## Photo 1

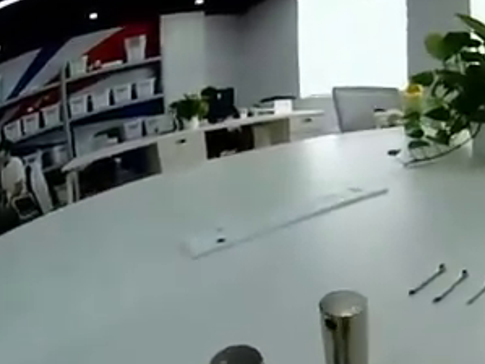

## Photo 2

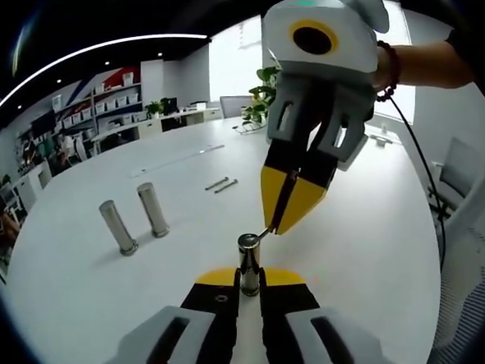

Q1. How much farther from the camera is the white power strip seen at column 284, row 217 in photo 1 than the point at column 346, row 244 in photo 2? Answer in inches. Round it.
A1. 10 in

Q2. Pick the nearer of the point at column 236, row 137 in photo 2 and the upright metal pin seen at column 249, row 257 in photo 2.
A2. the upright metal pin seen at column 249, row 257 in photo 2

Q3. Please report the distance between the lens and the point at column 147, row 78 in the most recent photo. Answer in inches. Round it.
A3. about 158 in

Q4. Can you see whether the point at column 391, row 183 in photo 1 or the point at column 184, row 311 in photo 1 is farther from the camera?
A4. the point at column 391, row 183 in photo 1

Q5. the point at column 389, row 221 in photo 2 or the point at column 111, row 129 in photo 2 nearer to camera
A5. the point at column 389, row 221 in photo 2

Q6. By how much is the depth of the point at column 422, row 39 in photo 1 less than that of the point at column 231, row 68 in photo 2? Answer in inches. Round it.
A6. 30 in

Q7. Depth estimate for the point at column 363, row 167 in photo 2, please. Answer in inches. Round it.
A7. about 14 in

